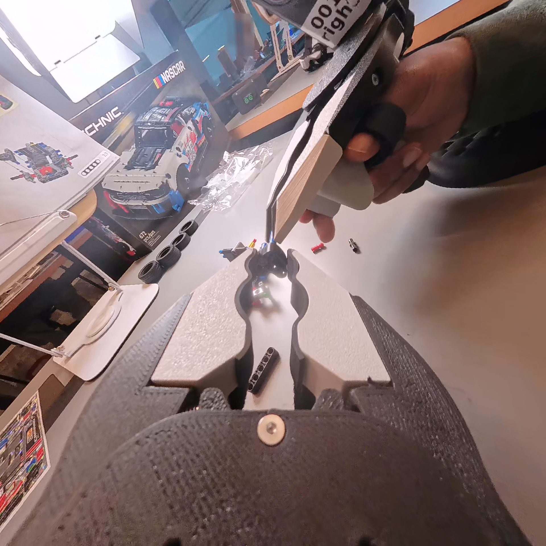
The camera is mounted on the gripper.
**Question:** Is the distance from the camera to the spot at (490, 282) smaller than the distance from the camera to the spot at (540, 401)? (yes/no)
**Answer:** No

**Question:** Estimate the camera's range to the spot at (407, 297).
**Answer:** Measured from the camera, the spot at (407, 297) is 17.6 cm away.

**Question:** Which is closer to where the photo was taken from, the spot at (284, 60) or the spot at (442, 123)?
**Answer:** Between the spot at (284, 60) and the spot at (442, 123), the one more in the foreground is the spot at (442, 123).

**Question:** please estimate depth for the spot at (207, 11)
**Answer:** The spot at (207, 11) has a depth from the camera of 349.8 cm.

**Question:** Tell me the distance between the spot at (442, 123) and the spot at (465, 11).
**Answer:** A string stretched from the spot at (442, 123) to the spot at (465, 11) would measure 40.1 cm.

